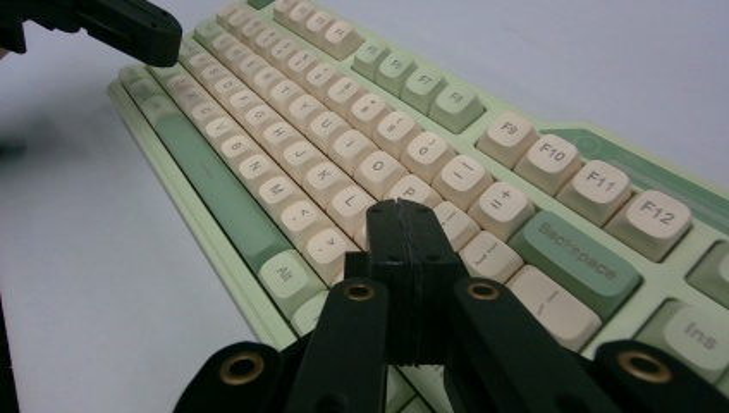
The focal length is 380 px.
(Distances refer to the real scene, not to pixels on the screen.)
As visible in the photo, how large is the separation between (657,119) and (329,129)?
0.164 m

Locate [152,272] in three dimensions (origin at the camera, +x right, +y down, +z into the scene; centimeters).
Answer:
(-10.3, 3.2, 18.0)

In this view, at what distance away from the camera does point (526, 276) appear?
0.119 meters

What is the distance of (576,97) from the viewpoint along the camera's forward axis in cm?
20.3

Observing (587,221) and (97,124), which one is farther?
(97,124)

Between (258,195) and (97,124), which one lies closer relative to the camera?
(258,195)

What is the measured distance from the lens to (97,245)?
0.196m

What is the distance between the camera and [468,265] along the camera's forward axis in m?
0.126

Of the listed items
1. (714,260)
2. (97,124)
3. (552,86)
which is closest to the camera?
(714,260)

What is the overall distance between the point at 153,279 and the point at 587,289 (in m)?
0.181

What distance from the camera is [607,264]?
0.114m

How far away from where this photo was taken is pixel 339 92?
183mm

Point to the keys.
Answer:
(344, 147)

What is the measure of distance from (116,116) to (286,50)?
5.60 inches

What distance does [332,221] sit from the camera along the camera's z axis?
0.498 feet

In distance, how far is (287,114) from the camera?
18.8 centimetres

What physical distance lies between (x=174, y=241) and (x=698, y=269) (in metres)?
0.213

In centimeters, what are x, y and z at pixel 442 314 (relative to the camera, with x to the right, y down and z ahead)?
(1.5, 2.1, 7.3)
